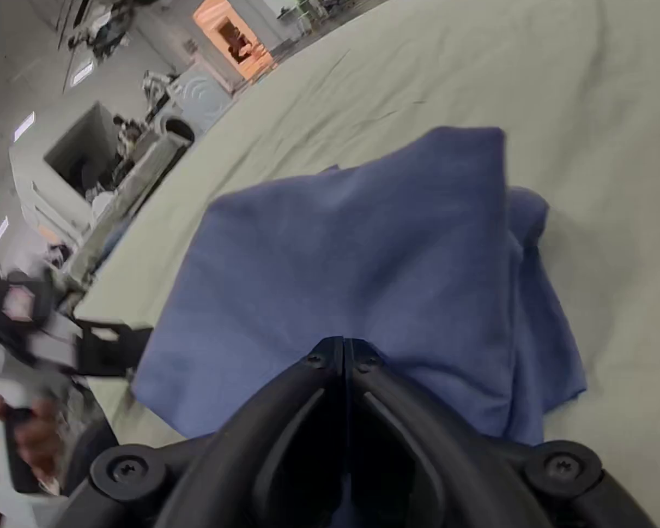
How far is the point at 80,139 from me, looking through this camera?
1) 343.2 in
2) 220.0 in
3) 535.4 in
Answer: 2
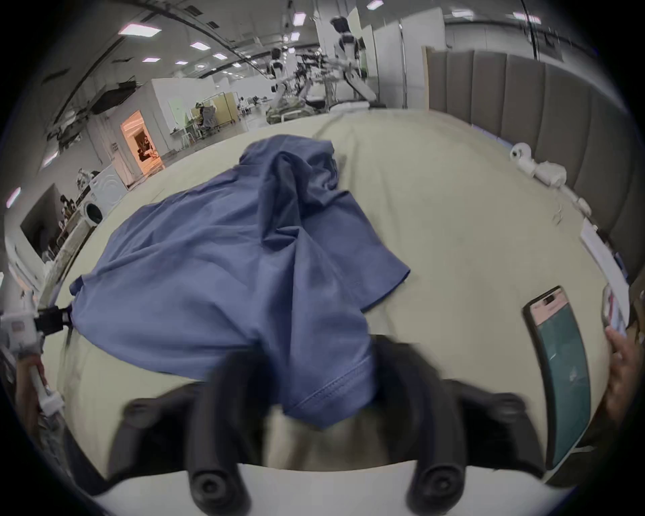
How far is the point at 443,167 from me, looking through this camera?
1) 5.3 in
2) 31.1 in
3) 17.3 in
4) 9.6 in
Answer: 4
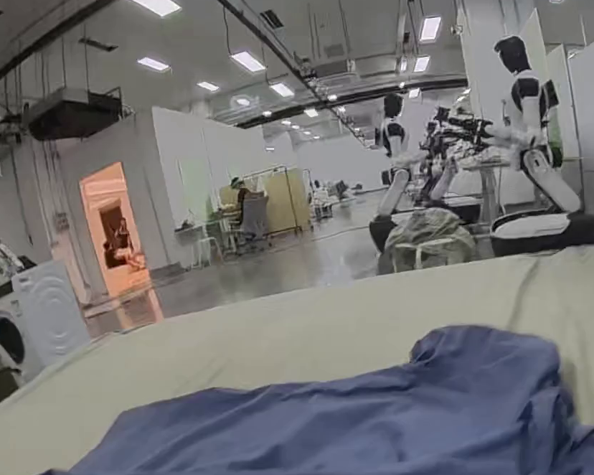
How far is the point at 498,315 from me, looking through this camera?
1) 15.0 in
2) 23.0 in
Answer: 2
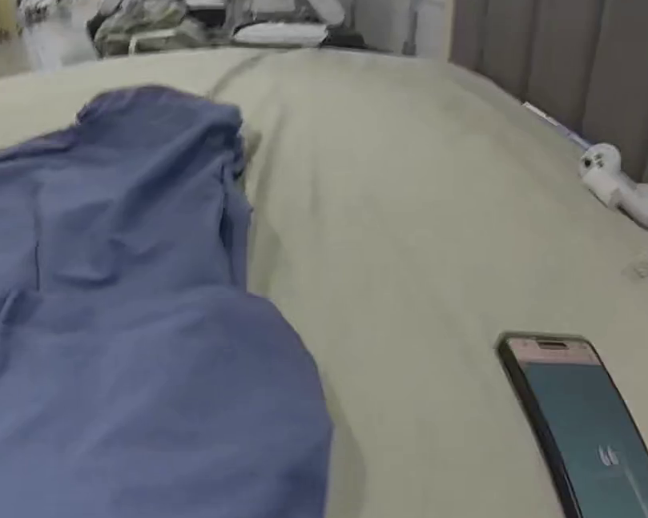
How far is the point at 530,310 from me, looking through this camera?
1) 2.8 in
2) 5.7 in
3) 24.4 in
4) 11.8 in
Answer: 4
